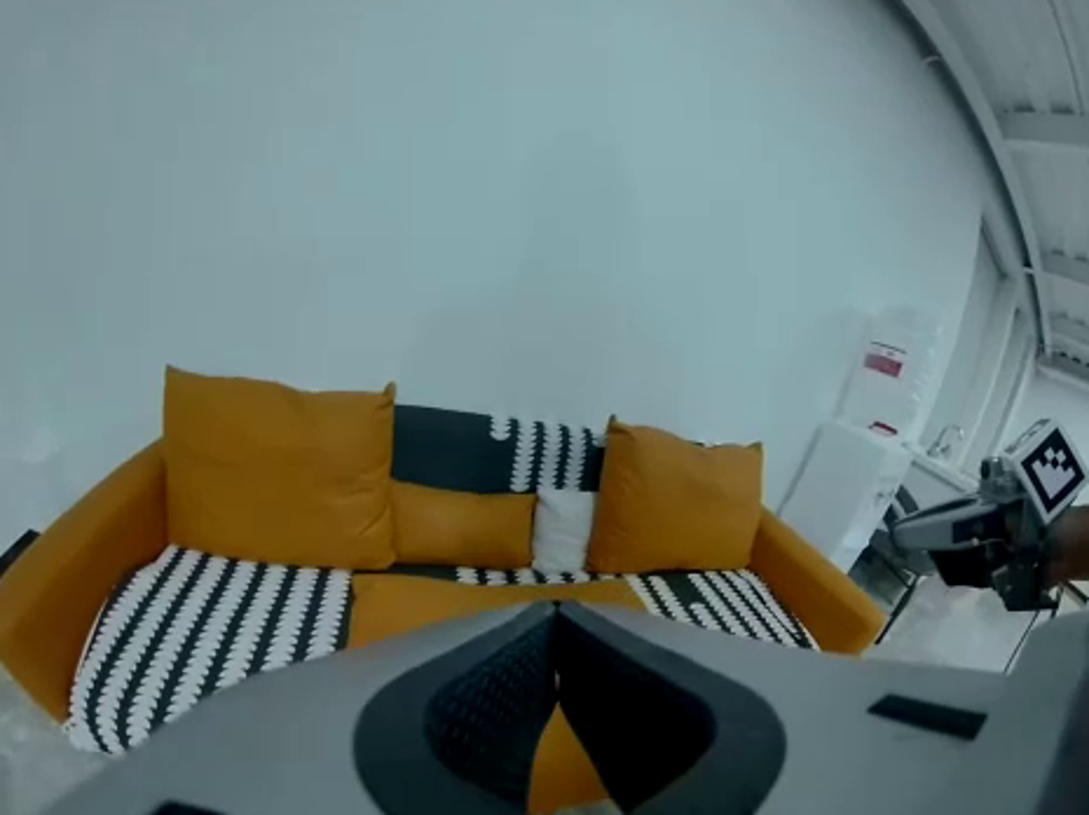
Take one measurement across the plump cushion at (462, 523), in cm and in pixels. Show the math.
True size ≈ 16.1 cm
Opposite edges: (460, 566), (464, 493)
Apparent size = √((464 - 460)² + (566 - 493)²) = 73 px
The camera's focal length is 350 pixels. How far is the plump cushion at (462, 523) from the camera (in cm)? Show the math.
Distance = focal length × true size / apparent size = 350 × 16.1 / 73 = 77.2 cm
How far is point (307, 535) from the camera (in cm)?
58.5
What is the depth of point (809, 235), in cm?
89.1
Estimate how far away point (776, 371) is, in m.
1.04
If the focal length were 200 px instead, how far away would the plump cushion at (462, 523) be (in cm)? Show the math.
Distance = focal length × true size / apparent size = 200 × 16.1 / 73 = 44.1 cm
